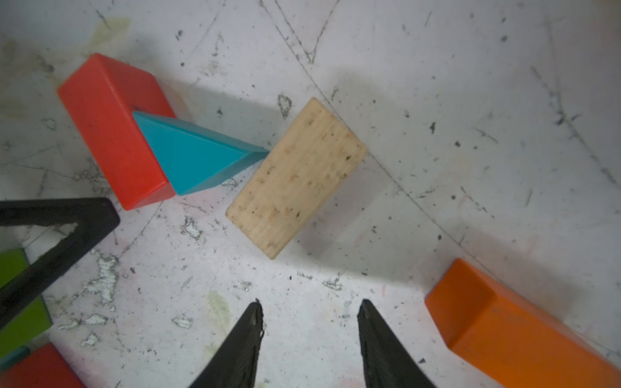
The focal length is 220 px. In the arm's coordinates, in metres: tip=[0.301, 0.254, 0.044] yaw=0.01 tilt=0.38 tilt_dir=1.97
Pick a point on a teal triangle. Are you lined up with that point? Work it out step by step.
Teal triangle: at (199, 156)
Where the gripper would land: (316, 278)
Error right in the picture ≈ -0.046 m
Error up in the picture ≈ 0.063 m
Picture right, in the arm's axes = (cos(yaw), sin(yaw)) = (cos(0.01), sin(0.01)) = (1.000, 0.010)
Picture up, in the arm's axes = (-sin(yaw), cos(yaw)) = (-0.010, 1.000)
Move = error right × picture right + error up × picture up = -0.046 × (1.000, 0.010) + 0.063 × (-0.010, 1.000) = (-0.047, 0.063) m
Target = tip + move = (0.301, 0.254) + (-0.047, 0.063) = (0.254, 0.317) m
Distance to move = √((-0.047)² + 0.063²) = 0.079 m
Lined up (within 0.02 m)? 0.079 ≥ 0.02, so no
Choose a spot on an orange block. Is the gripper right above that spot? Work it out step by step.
Orange block: at (496, 330)
Where the gripper would land: (316, 278)
Error right in the picture ≈ 0.075 m
Error up in the picture ≈ 0.001 m
Picture right, in the arm's axes = (cos(yaw), sin(yaw)) = (cos(0.01), sin(0.01)) = (1.000, 0.010)
Picture up, in the arm's axes = (-sin(yaw), cos(yaw)) = (-0.010, 1.000)
Move = error right × picture right + error up × picture up = 0.075 × (1.000, 0.010) + 0.001 × (-0.010, 1.000) = (0.075, 0.002) m
Target = tip + move = (0.301, 0.254) + (0.075, 0.002) = (0.376, 0.256) m
Distance to move = √(0.075² + 0.002²) = 0.075 m
Lined up (within 0.02 m)? 0.075 ≥ 0.02, so no
